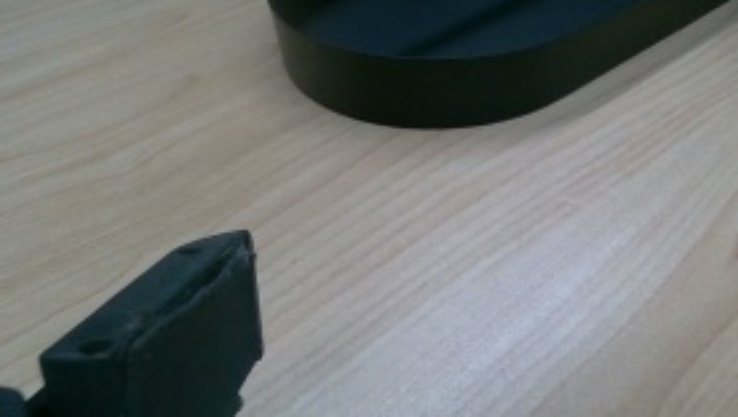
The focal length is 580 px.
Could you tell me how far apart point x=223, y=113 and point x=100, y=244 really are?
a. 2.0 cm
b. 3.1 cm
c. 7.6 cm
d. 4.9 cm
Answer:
c
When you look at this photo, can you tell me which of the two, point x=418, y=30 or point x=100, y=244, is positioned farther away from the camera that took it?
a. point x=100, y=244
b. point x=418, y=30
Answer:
b
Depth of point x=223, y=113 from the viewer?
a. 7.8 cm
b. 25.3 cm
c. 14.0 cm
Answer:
b
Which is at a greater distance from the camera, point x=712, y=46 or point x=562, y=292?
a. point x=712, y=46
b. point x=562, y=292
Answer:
a
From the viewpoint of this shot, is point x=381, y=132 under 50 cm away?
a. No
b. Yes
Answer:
b
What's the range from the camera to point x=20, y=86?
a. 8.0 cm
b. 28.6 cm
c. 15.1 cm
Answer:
b
